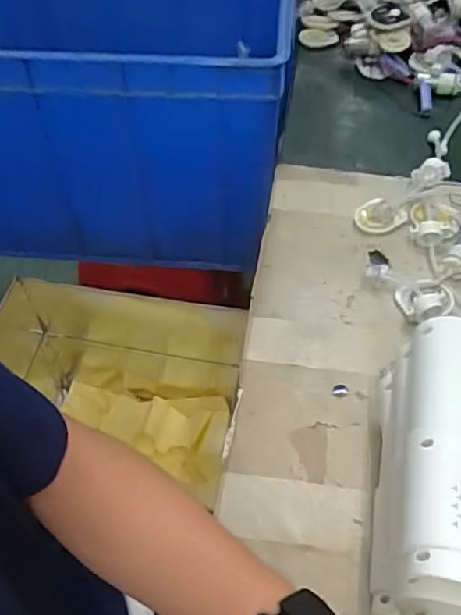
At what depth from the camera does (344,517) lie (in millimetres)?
458

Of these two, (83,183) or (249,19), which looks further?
(249,19)

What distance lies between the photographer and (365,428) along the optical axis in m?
0.506

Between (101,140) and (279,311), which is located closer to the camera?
(279,311)

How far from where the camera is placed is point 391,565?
34.9 centimetres

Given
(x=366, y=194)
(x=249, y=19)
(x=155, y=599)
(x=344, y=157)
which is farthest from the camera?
(x=249, y=19)

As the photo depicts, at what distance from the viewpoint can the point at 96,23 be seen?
1.019m

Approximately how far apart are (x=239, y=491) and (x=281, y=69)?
0.499 m

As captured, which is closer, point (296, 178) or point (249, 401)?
point (249, 401)

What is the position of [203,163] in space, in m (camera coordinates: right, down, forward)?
(-0.038, -0.198, 0.827)

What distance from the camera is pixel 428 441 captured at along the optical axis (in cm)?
37.7

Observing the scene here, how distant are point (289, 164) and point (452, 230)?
0.216 m

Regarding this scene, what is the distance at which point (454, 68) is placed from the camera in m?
0.818

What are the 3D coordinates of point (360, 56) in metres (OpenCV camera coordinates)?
(0.186, -0.355, 0.873)

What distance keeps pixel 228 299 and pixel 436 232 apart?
44.2 centimetres

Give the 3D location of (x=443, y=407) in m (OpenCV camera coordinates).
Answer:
(0.145, 0.069, 0.389)

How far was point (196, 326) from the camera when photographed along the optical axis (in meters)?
1.222

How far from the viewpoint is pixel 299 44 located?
911mm

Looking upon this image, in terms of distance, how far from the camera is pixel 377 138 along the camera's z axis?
79.9 cm

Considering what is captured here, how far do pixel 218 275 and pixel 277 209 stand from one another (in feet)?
1.008

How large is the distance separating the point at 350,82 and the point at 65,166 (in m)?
0.437

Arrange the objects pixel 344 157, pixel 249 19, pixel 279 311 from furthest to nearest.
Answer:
pixel 249 19 → pixel 344 157 → pixel 279 311

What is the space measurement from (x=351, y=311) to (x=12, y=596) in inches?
16.03
